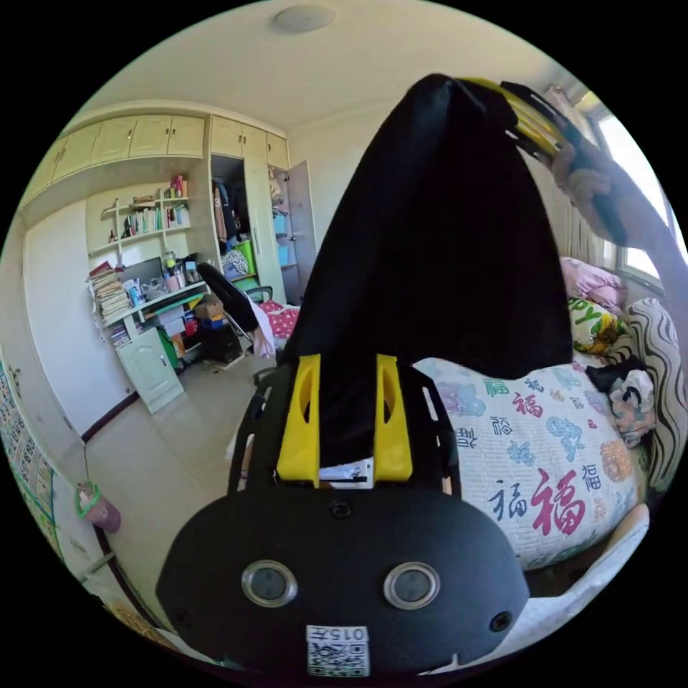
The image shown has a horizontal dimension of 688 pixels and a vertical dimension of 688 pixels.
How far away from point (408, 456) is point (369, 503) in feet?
0.081

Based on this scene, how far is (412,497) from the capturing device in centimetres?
4.7

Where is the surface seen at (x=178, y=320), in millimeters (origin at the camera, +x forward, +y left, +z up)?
(1797, 1909, 333)

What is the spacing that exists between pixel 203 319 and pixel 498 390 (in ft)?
8.165

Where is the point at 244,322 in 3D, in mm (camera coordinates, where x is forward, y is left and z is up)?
(1026, 566, 154)

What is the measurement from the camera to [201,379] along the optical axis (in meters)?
1.819

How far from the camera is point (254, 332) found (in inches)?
40.75

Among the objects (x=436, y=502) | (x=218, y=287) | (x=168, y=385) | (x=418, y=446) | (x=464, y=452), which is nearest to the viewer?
(x=436, y=502)

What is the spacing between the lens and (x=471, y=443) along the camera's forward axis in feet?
1.436

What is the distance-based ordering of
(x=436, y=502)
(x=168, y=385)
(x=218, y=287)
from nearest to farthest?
(x=436, y=502)
(x=218, y=287)
(x=168, y=385)

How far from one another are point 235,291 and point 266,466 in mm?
1032

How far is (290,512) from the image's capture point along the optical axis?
0.043 metres

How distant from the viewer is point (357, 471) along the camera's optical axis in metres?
0.371

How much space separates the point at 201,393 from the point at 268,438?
2.089 meters

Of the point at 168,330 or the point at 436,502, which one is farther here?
the point at 168,330

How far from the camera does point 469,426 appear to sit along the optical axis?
48.4 cm

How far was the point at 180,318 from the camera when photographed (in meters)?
1.818

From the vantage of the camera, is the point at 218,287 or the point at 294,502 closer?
the point at 294,502

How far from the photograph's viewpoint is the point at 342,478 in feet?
1.182

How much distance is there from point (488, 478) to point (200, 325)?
263.2 cm

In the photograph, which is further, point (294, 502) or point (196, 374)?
point (196, 374)

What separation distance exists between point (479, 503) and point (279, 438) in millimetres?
481

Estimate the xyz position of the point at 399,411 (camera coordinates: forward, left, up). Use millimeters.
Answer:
(81, -22, -26)
